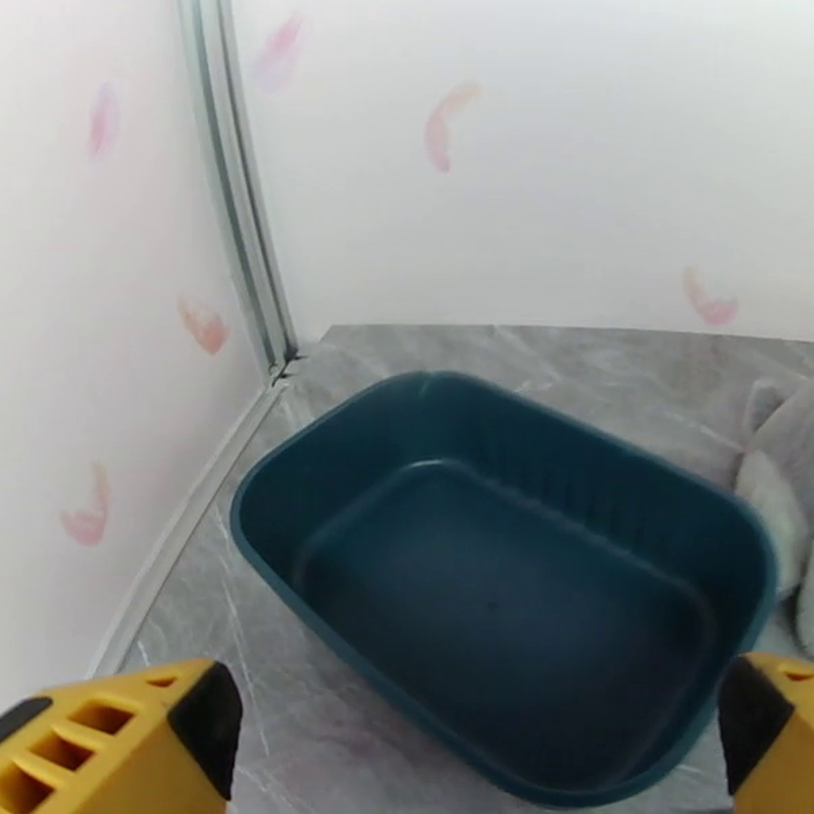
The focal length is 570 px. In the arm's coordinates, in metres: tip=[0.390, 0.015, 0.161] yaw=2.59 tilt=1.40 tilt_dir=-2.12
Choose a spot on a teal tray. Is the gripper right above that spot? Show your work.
Teal tray: pixel (404, 399)
Where the gripper would land: below the image
Error right in the image ≈ -0.052 m
Error up in the image ≈ 0.236 m
Image right, in the arm's axes = (cos(yaw), sin(yaw)) = (cos(2.59), sin(2.59)) = (-0.852, 0.524)
Image up, in the arm's axes = (-sin(yaw), cos(yaw)) = (-0.524, -0.852)
Move = error right × image right + error up × image up = -0.052 × (-0.852, 0.524) + 0.236 × (-0.524, -0.852) = (-0.079, -0.228) m
Target = tip + move = (0.390, 0.015) + (-0.079, -0.228) = (0.311, -0.213) m
Distance to move = √((-0.079)² + (-0.228)²) = 0.241 m
Lined up (within 0.02 m)? 0.241 ≥ 0.02, so no
